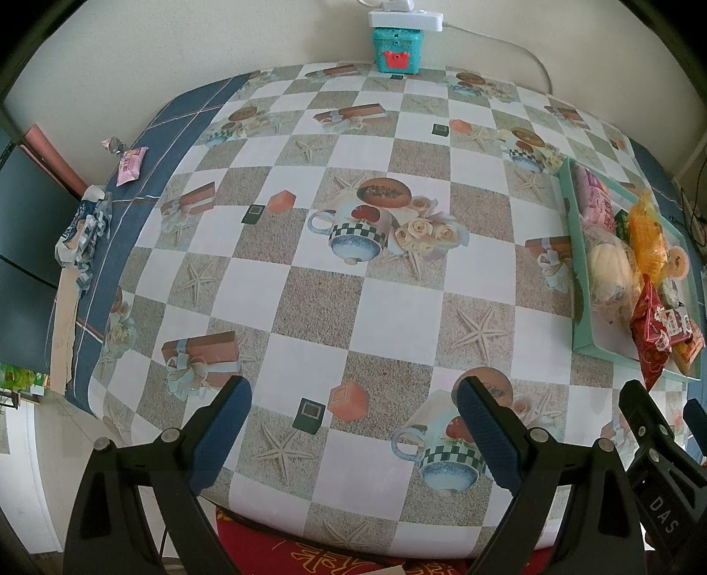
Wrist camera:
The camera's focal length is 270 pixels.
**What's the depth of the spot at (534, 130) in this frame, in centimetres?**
approximately 26.6 cm

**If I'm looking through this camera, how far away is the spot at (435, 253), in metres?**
approximately 0.222 m

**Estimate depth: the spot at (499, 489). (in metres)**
approximately 0.153 m

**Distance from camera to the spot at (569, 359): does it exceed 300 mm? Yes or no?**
no

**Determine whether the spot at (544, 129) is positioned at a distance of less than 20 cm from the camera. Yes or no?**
no

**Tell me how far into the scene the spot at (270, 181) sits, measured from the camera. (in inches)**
approximately 10.6 in

